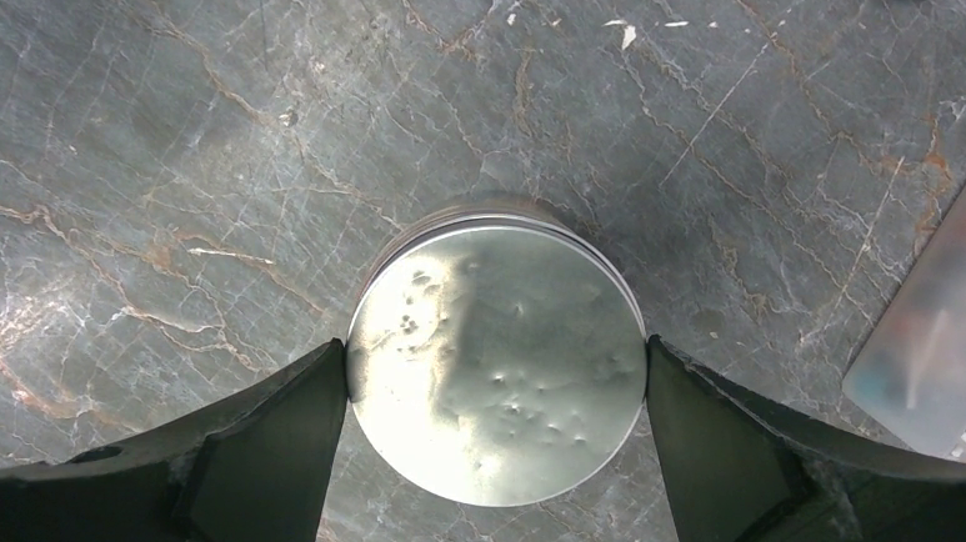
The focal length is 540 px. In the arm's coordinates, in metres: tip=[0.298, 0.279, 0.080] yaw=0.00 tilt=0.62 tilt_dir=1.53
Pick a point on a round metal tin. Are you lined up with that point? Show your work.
Round metal tin: pixel (495, 339)
Going straight down, the gripper lands at: (496, 352)
Error right in the image ≈ 0.000 m
Error up in the image ≈ 0.007 m
Image right, in the arm's axes = (cos(yaw), sin(yaw)) = (cos(0.00), sin(0.00)) = (1.000, 0.000)
Image up, in the arm's axes = (-sin(yaw), cos(yaw)) = (0.000, 1.000)
Move = error right × image right + error up × image up = 0.000 × (1.000, 0.000) + 0.007 × (0.000, 1.000) = (0.000, 0.007) m
New position = tip + move = (0.298, 0.279) + (0.000, 0.007) = (0.298, 0.286) m
Distance to move = √(0.000² + 0.007²) = 0.007 m
Lined up (within 0.02 m)? 0.007 < 0.02, so yes
